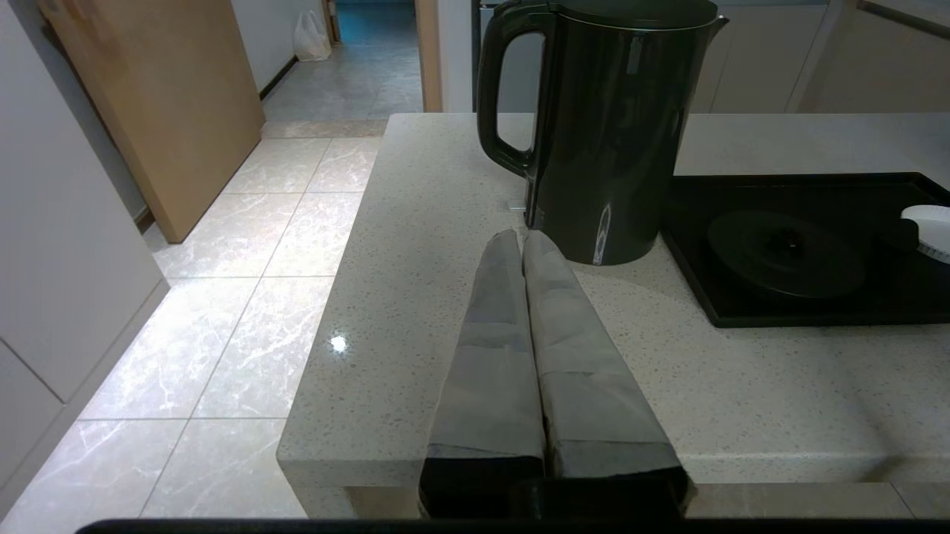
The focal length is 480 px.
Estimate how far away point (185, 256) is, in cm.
193.0
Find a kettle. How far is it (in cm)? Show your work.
Location: (608, 134)
Edges: (478, 77), (680, 143)
Size in the image = √((680 − 478)² + (143 − 77)²) = 213 px
Real size ≈ 18.6 cm
Distance = focal length × real size / size in the image = 480 × 18.6 / 213 = 41.9 cm
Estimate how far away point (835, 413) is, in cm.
35.0
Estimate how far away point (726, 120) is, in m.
0.763
